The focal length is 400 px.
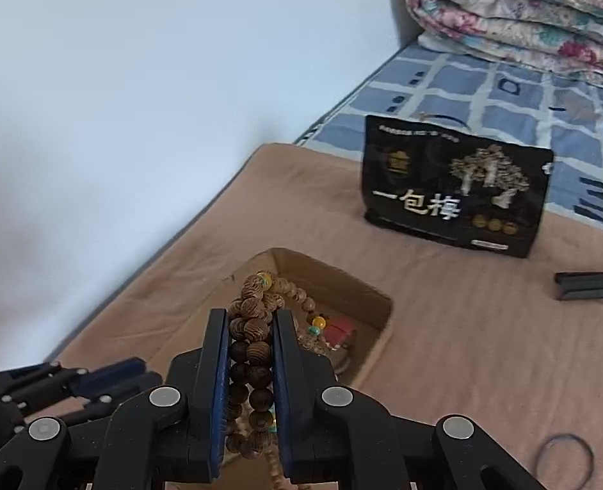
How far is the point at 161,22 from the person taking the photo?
44.0 cm

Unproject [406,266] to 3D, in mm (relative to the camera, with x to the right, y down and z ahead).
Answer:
(132, 28, 483)

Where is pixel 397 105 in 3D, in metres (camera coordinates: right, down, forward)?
(0.216, -0.298, 0.803)

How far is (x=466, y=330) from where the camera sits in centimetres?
40.8

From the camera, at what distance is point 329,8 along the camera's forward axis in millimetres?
719

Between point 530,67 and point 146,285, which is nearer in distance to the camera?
point 146,285

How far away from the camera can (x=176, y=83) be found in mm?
500

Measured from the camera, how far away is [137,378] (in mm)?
253

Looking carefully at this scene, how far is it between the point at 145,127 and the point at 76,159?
0.109 meters

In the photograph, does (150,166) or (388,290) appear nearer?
(388,290)

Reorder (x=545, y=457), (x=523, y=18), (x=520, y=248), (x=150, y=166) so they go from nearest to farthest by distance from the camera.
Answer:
1. (x=545, y=457)
2. (x=520, y=248)
3. (x=150, y=166)
4. (x=523, y=18)

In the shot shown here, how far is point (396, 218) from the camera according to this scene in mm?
508

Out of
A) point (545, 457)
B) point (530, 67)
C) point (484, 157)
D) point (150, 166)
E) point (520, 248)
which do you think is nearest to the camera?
point (545, 457)

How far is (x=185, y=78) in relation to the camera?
508mm

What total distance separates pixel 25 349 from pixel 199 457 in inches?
20.20

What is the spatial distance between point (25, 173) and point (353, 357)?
1.382 ft

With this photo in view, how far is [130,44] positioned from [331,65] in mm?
490

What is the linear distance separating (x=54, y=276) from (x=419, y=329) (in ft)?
1.486

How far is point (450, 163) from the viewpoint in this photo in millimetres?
436

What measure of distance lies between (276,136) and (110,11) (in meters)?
0.394

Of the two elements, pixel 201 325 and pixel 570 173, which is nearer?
pixel 201 325

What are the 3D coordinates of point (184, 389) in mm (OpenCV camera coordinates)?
(-26, 33, 83)

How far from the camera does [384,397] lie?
1.222 ft
